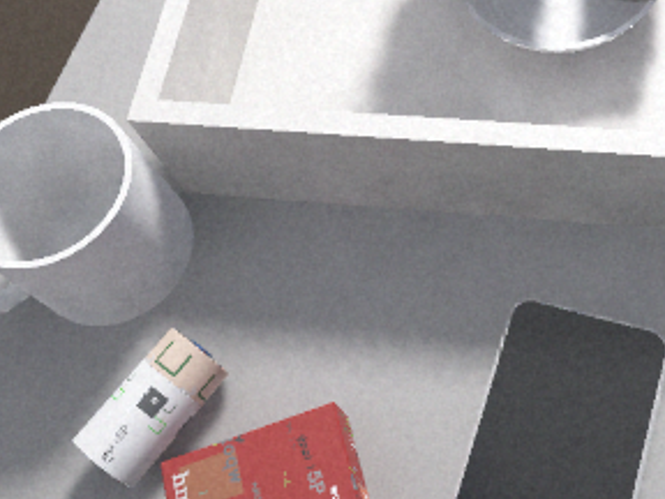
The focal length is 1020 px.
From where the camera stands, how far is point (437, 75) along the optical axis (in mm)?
528

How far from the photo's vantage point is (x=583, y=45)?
1.572 ft

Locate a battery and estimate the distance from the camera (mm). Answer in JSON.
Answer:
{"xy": [151, 407], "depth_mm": 464}

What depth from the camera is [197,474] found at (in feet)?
1.48

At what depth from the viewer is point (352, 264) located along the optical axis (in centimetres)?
50.2

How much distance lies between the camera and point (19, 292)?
0.51 m
